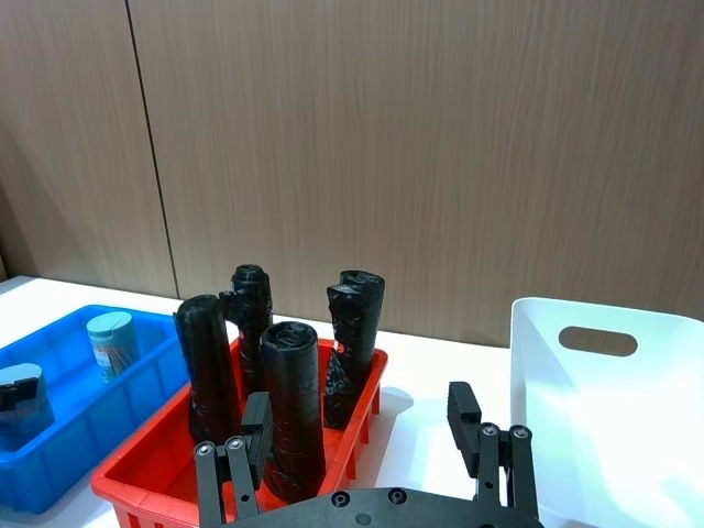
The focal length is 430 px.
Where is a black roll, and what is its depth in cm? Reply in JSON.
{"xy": [213, 417], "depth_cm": 39.6}
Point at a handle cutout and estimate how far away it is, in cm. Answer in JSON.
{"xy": [575, 338], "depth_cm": 57.4}
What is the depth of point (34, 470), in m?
0.353
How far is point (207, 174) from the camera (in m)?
0.665
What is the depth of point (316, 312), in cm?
69.2
